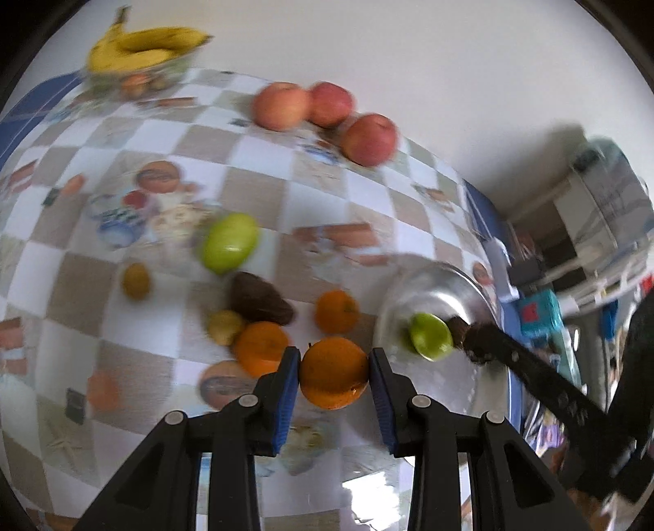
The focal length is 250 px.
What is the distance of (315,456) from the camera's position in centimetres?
16.7

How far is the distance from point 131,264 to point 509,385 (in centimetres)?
50.3

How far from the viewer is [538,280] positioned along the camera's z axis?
1.082ft

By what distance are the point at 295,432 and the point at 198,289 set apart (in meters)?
0.132

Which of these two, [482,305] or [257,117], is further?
[482,305]

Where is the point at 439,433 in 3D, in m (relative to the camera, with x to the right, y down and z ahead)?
(0.032, 0.044, 0.061)

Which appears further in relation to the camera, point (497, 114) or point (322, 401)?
point (497, 114)

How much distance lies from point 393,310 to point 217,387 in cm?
17.5

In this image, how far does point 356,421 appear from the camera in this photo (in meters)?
0.193

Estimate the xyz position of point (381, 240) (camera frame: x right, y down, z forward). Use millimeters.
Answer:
(56, -51, 270)

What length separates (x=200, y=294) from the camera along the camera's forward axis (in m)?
0.173

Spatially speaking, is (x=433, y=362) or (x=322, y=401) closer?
(x=322, y=401)

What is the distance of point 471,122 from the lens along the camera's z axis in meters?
0.363

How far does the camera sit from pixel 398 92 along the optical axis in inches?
13.17

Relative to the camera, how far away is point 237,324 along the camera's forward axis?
0.530ft

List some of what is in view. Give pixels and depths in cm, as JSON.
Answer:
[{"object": "green mango", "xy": [229, 242], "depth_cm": 16.3}, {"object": "teal box", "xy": [539, 310], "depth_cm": 36.4}, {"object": "metal bowl", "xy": [469, 286], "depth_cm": 28.8}, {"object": "avocado", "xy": [259, 302], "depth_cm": 16.7}]

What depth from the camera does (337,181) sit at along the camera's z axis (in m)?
0.273

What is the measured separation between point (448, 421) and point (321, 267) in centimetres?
18.1
